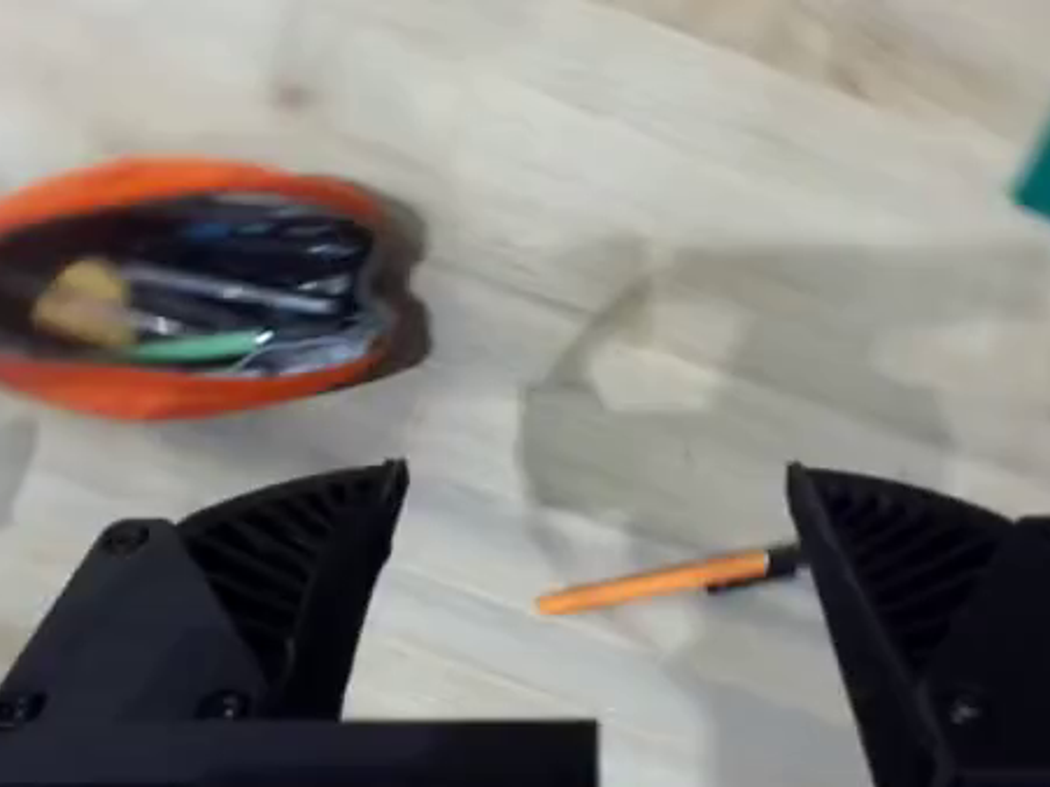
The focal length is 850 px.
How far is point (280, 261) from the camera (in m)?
0.375
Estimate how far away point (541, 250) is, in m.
0.398
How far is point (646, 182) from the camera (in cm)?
39.1
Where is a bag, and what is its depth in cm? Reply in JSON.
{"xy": [145, 292], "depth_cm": 37.5}
